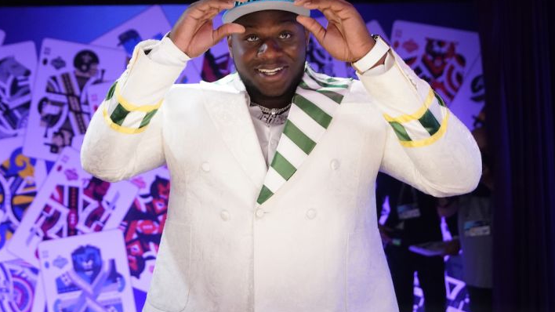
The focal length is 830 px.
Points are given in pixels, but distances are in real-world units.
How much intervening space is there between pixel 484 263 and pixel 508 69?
1.38 meters

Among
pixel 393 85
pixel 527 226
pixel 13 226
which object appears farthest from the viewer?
pixel 13 226

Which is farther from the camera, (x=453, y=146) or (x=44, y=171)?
(x=44, y=171)

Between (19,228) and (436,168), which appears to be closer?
(436,168)

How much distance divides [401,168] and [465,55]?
133 inches

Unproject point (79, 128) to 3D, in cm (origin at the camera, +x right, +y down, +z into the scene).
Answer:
(-127, -18, 521)

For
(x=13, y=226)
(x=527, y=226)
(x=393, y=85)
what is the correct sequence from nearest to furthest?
(x=393, y=85) → (x=527, y=226) → (x=13, y=226)

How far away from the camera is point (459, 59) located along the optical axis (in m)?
5.29

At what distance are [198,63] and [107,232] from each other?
123 cm

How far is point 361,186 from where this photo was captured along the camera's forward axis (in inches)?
82.1

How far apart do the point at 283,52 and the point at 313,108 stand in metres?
0.16

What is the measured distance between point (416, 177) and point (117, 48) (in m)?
3.52

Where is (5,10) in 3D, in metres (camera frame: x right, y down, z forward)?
(-1.76, -0.95, 5.22)

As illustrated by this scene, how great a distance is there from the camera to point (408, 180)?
6.88 feet

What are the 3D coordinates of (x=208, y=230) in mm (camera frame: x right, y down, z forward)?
(-172, 186, 2050)

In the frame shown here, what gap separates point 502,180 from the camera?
4.08 meters

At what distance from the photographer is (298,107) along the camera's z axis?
207 cm

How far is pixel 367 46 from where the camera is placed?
73.8 inches

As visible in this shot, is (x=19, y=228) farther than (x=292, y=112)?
Yes

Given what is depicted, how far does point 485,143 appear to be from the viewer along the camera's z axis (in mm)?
5070

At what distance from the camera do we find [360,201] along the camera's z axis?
2.08 meters

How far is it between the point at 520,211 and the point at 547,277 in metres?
0.34

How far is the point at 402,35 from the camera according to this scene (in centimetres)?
527
